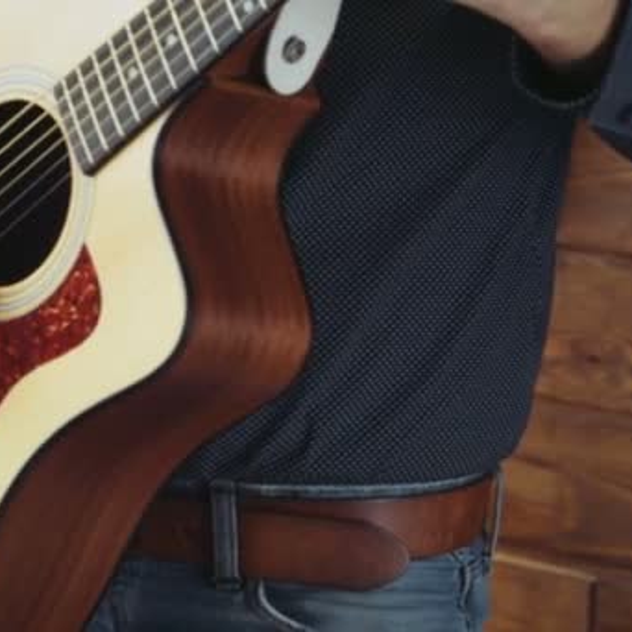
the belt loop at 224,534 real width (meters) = 0.014
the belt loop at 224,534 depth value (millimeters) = 1158
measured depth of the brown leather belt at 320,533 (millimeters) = 1145
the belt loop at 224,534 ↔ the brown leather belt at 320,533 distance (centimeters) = 5.9
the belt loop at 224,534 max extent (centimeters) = 6.6
